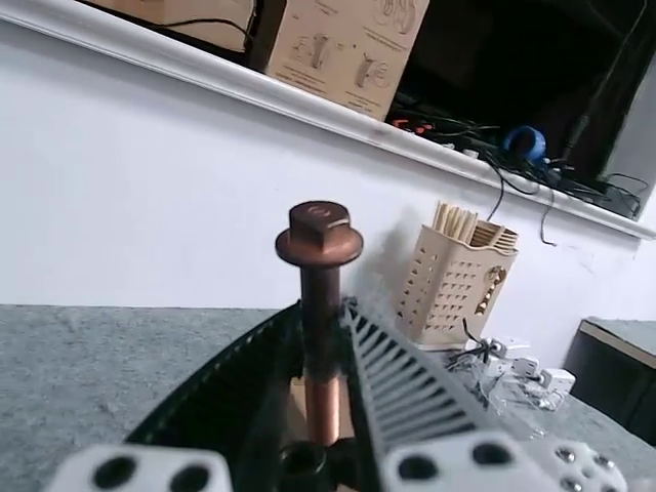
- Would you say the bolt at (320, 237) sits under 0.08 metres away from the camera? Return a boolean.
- false
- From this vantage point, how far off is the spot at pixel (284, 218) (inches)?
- 21.9 inches
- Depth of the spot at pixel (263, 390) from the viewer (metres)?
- 0.097 metres
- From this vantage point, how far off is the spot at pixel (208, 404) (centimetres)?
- 9.2 centimetres
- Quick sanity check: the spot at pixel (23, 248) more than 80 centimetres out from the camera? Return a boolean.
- false
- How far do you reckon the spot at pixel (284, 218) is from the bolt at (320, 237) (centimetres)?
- 45.9 centimetres
